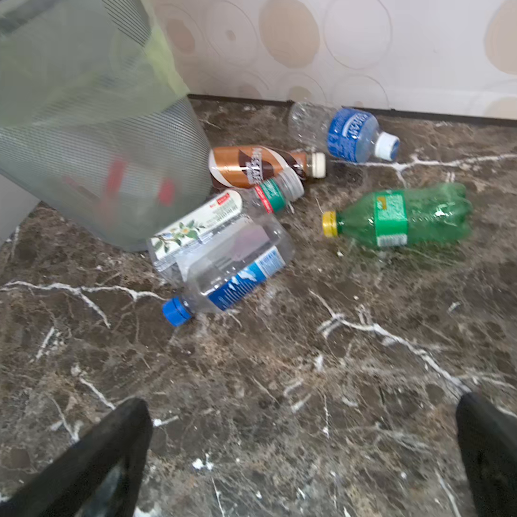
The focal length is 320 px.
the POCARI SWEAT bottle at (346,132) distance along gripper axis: 37 centimeters
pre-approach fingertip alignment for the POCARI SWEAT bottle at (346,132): right 6 centimeters, up 1 centimeter
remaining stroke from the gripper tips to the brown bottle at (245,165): 36 centimeters
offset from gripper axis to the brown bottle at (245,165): left 7 centimeters, down 3 centimeters
